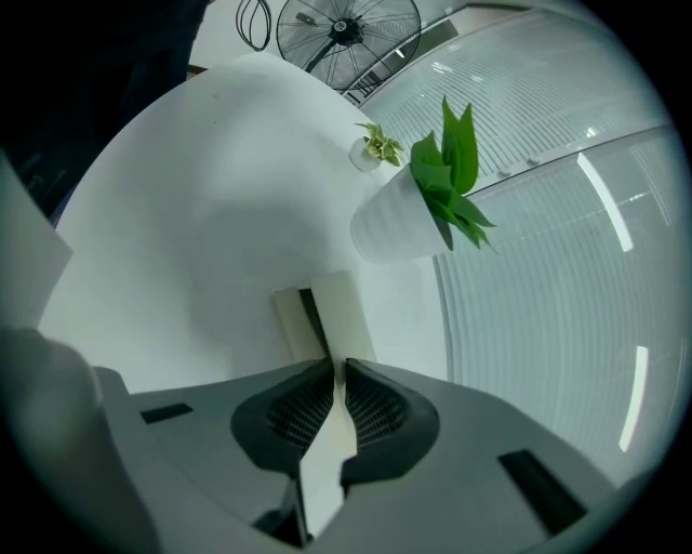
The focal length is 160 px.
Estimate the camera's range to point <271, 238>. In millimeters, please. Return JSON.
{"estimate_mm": 142}

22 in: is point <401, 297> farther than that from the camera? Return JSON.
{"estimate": false}

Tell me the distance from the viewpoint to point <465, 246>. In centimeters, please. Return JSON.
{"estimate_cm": 39.2}

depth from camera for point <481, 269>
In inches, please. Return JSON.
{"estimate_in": 13.9}

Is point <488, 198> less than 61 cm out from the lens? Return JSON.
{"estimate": true}

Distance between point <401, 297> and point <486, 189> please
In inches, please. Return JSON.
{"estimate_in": 16.4}

